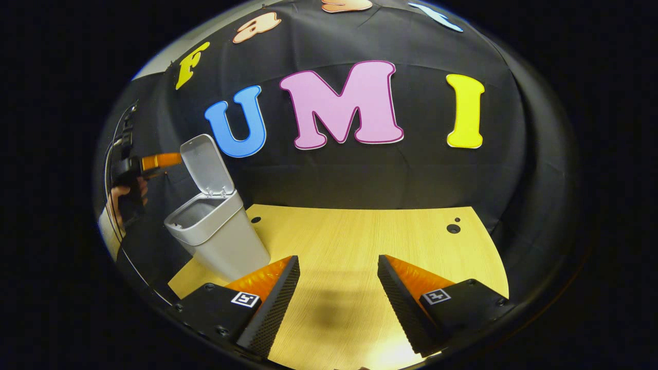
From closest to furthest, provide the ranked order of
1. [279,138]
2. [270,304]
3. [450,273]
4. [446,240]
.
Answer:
[270,304], [450,273], [446,240], [279,138]

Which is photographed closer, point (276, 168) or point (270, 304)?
point (270, 304)

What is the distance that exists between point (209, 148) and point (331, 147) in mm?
366

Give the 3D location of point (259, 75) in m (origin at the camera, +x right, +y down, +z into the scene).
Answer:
(-0.249, -0.452, 0.403)

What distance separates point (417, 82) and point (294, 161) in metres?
0.514

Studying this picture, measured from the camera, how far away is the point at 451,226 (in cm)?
46.0

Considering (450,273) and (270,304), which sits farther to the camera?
(450,273)

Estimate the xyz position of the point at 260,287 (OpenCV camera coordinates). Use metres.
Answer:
(-0.047, 0.075, 0.085)

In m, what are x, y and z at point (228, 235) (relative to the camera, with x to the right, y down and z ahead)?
(-0.244, 0.126, 0.326)

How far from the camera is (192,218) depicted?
15.26 inches

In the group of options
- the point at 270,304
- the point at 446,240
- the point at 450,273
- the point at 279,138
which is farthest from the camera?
the point at 279,138

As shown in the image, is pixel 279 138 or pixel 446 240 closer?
pixel 446 240

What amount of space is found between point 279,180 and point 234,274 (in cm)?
44.4

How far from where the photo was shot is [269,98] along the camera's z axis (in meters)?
0.452

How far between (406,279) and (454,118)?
0.527m

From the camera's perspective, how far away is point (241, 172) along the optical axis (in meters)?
0.669

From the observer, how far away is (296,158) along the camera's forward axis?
0.572 m

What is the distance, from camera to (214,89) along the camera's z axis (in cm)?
43.2

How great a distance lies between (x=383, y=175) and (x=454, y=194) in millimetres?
305

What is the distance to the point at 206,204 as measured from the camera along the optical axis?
436 mm

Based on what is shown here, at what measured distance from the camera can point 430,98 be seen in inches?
13.56

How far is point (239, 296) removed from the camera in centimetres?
6.3

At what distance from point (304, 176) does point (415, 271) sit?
555mm
